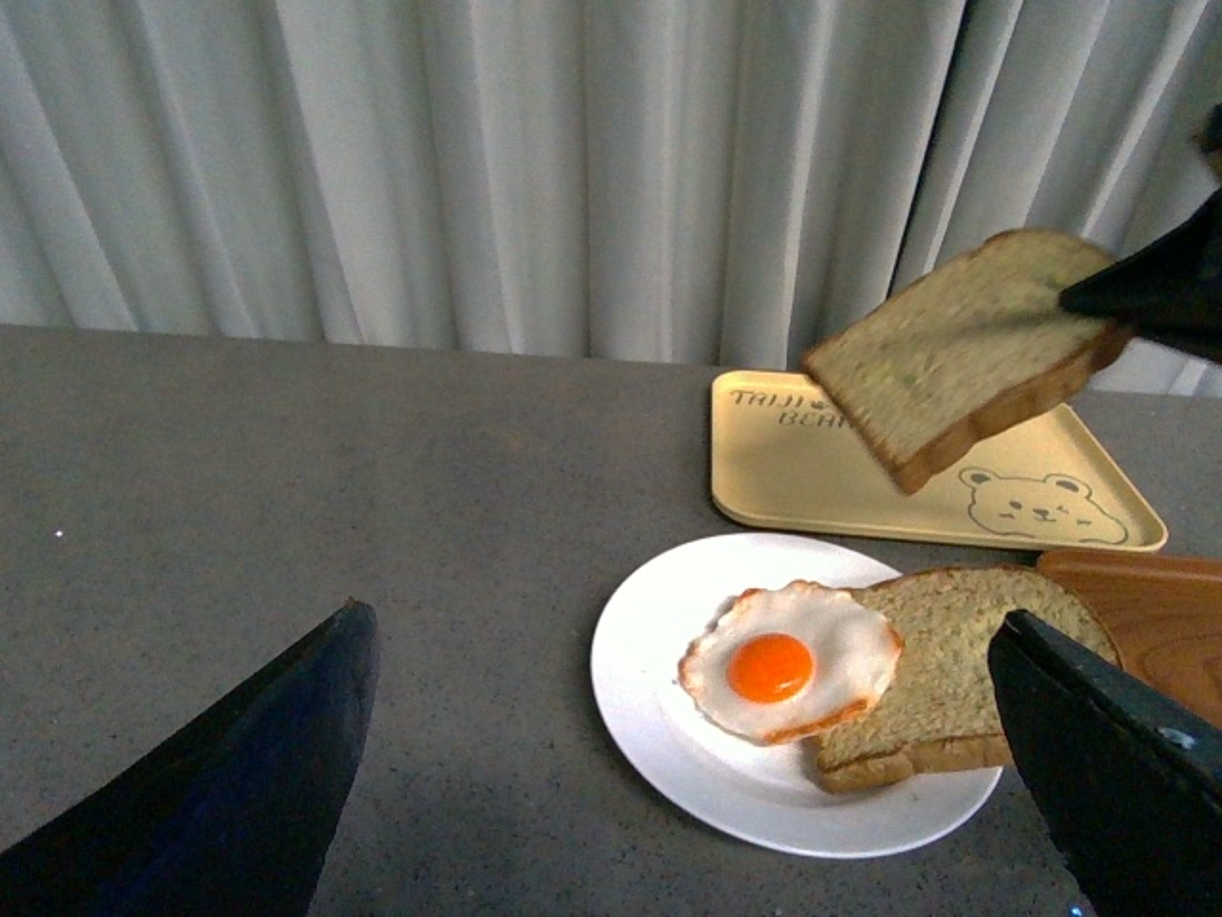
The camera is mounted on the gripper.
gripper aperture needed for the fried egg @ (799, 660)?
Answer: 9.0 centimeters
How far is the pale yellow bear-print tray @ (1037, 488) from me, looking through this camera?
Answer: 57.0 centimeters
What is the distance between the fried egg @ (799, 660) and the pale yellow bear-print tray @ (1037, 488), measured point to point?
Answer: 31.1 centimeters
Tell me the distance from the camera to the plate @ (757, 793).
Answer: 33.7 centimeters
